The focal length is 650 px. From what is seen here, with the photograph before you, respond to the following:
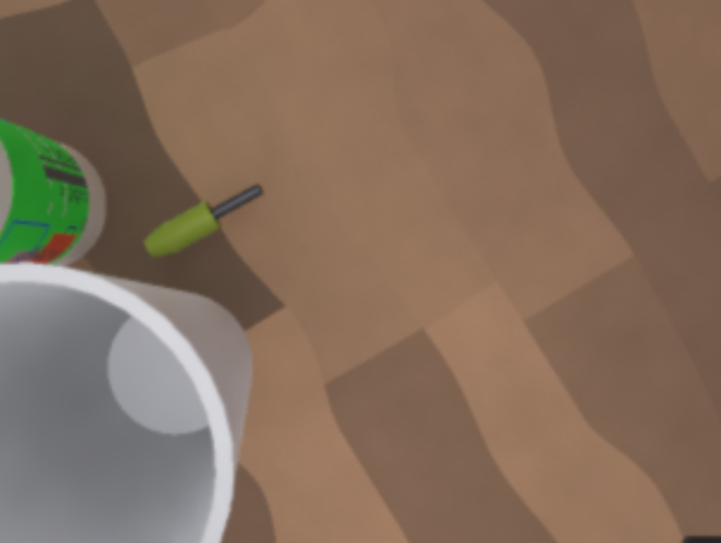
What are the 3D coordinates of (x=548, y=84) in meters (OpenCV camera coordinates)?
(0.064, -0.063, 0.221)

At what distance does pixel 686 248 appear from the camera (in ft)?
0.735

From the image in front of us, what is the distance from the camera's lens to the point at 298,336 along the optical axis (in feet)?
0.722

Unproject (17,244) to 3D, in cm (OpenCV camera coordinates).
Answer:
(-8.9, -0.7, 16.7)

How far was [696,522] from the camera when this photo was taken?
0.226 meters

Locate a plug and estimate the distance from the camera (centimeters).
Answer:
[196, 225], 20.8 centimeters

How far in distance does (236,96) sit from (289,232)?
0.159 ft

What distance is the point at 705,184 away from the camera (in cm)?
22.4

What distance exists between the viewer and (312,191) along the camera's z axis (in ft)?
0.719

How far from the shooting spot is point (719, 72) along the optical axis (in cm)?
22.3

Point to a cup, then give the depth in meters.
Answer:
(27, 448), 0.164 meters

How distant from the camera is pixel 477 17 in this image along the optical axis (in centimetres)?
22.0

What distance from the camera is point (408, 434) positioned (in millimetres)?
222
